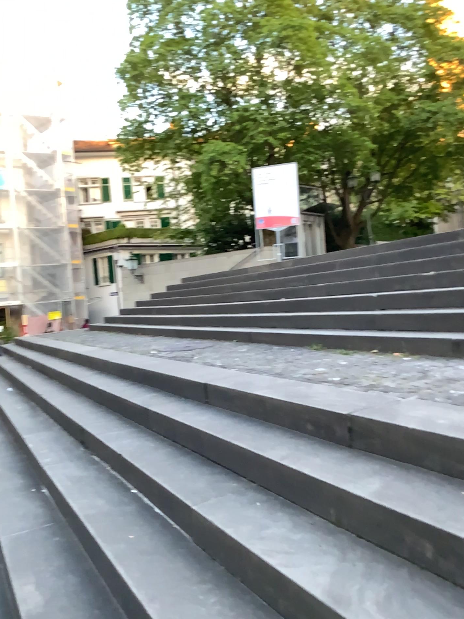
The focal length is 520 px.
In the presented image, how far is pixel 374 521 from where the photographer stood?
1631 millimetres

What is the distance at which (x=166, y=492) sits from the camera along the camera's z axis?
2.37m

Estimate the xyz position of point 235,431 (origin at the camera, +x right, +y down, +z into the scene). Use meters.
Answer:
(0.02, 0.63, 2.68)

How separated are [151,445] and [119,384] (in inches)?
58.8

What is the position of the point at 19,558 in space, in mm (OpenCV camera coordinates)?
(-996, 1167, 2436)

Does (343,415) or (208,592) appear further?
(343,415)

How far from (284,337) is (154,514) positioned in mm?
2782

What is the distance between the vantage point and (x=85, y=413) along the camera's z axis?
4.21 meters

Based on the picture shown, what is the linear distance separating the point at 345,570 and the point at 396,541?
19 cm

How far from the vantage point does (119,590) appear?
201cm

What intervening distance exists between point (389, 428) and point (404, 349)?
1.99 m

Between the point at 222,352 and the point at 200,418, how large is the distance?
65.2 inches

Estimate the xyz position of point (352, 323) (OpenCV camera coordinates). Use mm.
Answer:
(1108, 125, 4748)

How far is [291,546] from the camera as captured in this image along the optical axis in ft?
5.56

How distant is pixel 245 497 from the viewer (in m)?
2.13

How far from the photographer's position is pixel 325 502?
1.85 m

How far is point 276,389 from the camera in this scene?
2.84 metres

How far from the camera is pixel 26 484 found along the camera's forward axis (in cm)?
346

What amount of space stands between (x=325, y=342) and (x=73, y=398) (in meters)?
2.38
